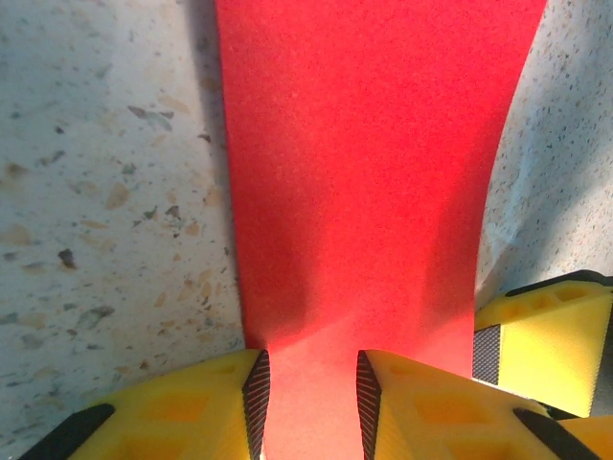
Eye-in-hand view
**Question:** How far should you strafe to line up with the red paper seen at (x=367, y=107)? Answer in mm. Digits only. Count right as positive.
**Answer:** 12

**Question:** Tell me the along-axis distance from the gripper's tips to the red paper. Answer in mm. Digits only.
**Answer:** 19

